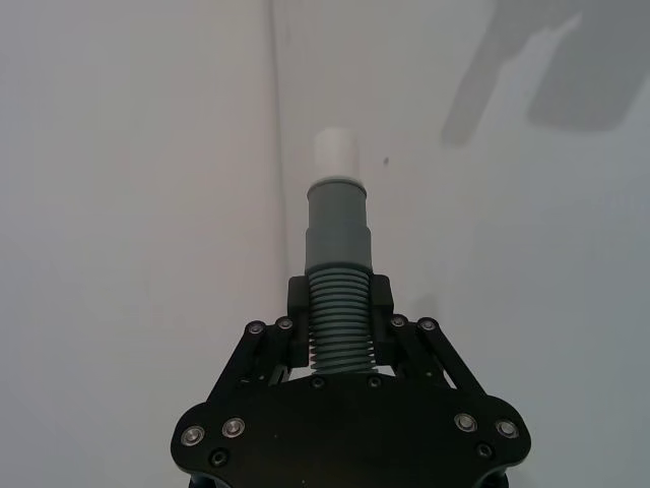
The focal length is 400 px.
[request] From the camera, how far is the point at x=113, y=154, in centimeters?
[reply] Somewhere near 37.7 centimeters.
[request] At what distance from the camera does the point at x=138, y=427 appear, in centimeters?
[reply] Close to 33.3 centimeters.
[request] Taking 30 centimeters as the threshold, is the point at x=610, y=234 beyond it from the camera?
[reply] no
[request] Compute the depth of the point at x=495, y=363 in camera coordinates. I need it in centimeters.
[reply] 22.7 centimeters.
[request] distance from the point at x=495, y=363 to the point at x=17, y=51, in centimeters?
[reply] approx 47.9 centimeters
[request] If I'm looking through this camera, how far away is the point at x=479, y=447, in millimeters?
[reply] About 97 millimeters.
